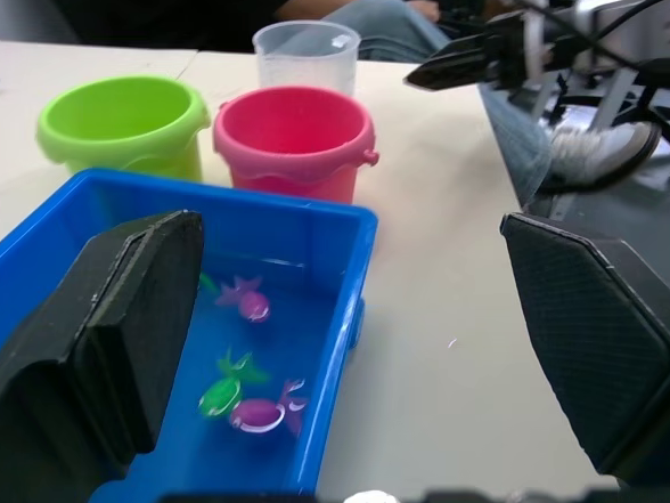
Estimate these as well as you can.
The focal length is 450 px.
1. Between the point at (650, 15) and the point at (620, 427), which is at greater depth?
point at (650, 15)
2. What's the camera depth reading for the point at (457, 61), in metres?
0.385
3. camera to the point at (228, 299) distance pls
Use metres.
0.277
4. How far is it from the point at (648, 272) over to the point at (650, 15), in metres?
0.318
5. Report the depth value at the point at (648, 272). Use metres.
0.065
